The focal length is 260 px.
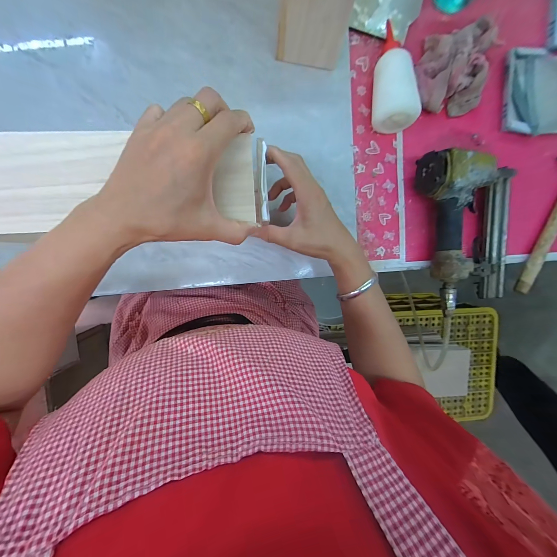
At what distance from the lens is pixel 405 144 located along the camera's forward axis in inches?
16.43

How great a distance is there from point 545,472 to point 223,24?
191.3cm

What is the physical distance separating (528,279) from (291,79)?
505 mm

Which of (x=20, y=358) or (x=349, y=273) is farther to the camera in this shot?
(x=349, y=273)

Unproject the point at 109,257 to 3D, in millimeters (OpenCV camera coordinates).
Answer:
(-132, -16, 200)

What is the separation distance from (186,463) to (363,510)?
10.7 centimetres

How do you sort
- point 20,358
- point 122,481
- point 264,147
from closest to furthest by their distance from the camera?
point 122,481
point 20,358
point 264,147

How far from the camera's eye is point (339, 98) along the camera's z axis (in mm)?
382

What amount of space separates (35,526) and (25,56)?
20.56 inches

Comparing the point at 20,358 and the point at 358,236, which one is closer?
the point at 20,358

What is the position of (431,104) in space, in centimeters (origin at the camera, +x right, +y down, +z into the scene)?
(24.0, -27.4, 40.2)

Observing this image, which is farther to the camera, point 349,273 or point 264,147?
point 349,273

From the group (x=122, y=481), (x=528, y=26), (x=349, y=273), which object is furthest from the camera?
(x=528, y=26)

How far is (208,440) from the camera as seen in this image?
17.4 centimetres

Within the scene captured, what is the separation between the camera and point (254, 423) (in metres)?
0.181

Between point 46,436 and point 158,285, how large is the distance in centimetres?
23.9

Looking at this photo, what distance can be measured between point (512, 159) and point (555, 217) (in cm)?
13.1

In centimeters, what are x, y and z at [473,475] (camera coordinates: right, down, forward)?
(14.7, 14.8, 19.2)

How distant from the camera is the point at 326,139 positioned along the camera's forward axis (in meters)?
0.385

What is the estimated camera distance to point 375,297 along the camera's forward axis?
32.8 cm

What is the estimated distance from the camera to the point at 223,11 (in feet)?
1.188

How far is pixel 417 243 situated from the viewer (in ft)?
1.401

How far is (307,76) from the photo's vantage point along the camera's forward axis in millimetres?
379
